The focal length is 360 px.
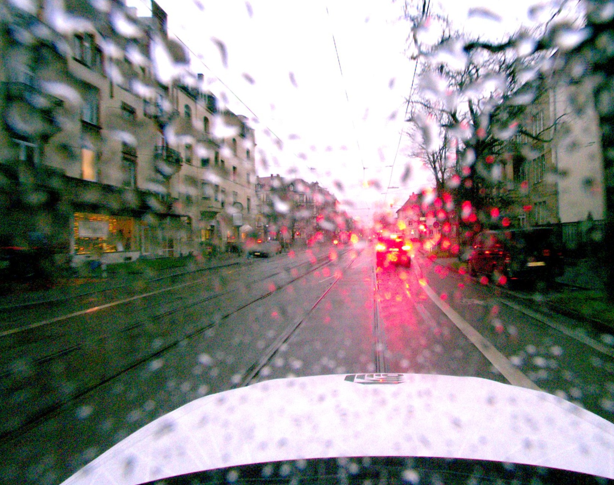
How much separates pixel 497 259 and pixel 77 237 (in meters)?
22.8

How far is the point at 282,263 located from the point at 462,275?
1262 centimetres

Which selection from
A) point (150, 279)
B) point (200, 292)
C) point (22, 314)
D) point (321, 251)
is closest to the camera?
point (22, 314)

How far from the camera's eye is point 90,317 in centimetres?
860

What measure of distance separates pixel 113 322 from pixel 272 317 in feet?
9.91

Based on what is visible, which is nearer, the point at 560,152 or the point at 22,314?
the point at 22,314

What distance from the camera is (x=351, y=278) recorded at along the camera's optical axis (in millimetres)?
14061

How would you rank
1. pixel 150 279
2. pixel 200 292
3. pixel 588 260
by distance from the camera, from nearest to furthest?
pixel 588 260, pixel 200 292, pixel 150 279

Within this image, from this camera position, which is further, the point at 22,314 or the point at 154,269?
the point at 154,269

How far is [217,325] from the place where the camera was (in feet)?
23.3

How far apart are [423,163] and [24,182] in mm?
24044

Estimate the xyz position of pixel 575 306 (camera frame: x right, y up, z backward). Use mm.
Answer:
(5390, -1285, -6479)

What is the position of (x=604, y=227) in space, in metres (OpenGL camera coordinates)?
(5.70, 0.27, -6.07)

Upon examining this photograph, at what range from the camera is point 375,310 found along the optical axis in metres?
7.71

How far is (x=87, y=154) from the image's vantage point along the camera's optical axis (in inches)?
1060

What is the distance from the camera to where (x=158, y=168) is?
30.7 metres

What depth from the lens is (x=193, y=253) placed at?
36.5 m

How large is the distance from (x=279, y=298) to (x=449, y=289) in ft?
16.7

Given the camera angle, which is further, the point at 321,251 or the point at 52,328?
the point at 321,251

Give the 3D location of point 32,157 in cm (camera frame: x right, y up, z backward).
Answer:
(-1378, 432, -2135)

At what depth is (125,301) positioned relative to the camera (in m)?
10.8

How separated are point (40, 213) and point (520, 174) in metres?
37.6

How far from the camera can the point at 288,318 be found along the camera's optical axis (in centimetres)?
726
